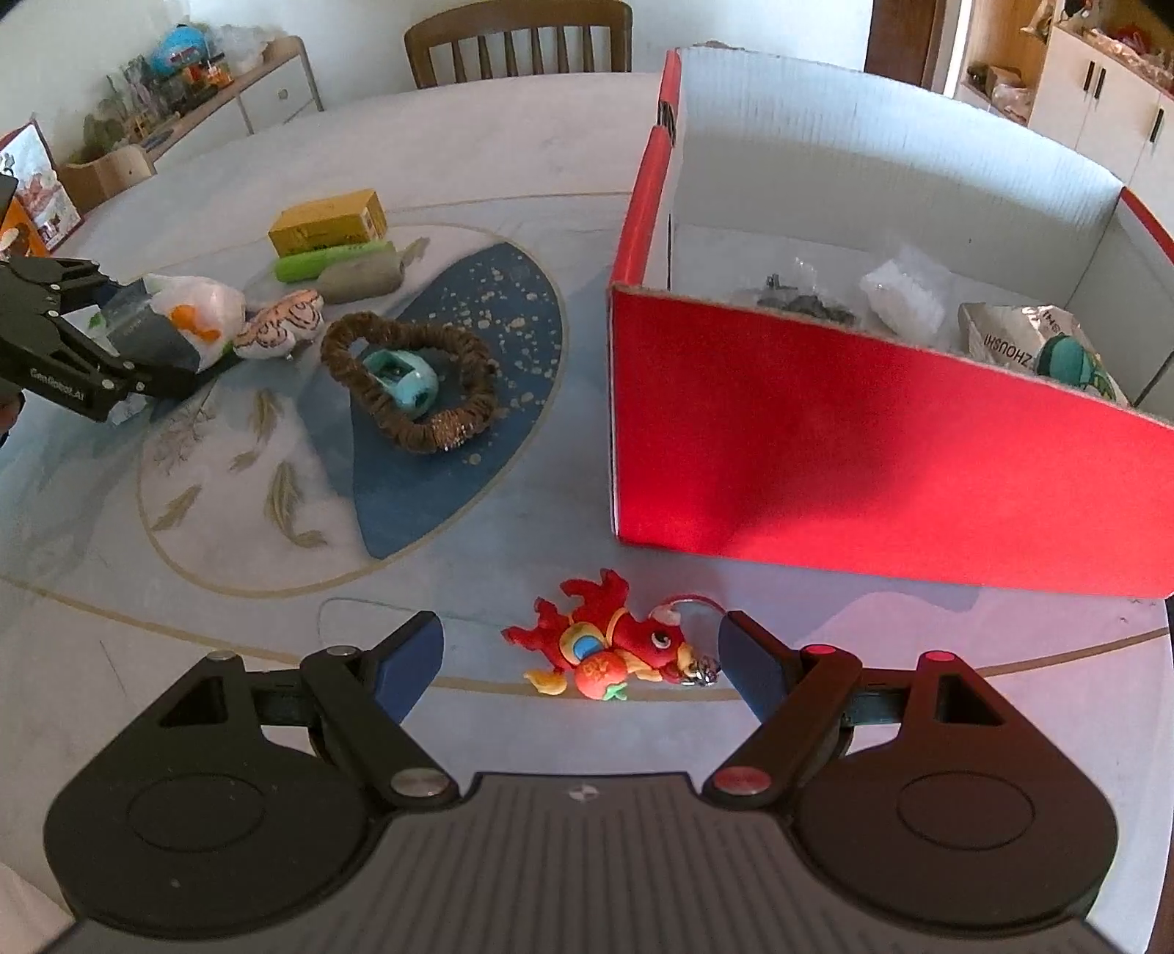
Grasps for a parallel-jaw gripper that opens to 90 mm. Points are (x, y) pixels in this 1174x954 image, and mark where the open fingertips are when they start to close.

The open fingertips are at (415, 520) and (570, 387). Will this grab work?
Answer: No

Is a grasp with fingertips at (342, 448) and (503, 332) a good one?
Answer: Yes

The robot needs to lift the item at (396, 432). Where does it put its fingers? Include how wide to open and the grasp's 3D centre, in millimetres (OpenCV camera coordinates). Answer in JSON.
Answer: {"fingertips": [[331, 417], [510, 351]], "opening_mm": 81, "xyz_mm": [-68, -44, 219]}

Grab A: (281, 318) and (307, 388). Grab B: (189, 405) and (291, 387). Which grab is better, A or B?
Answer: A

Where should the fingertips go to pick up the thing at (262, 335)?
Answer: [[235, 363], [343, 343]]

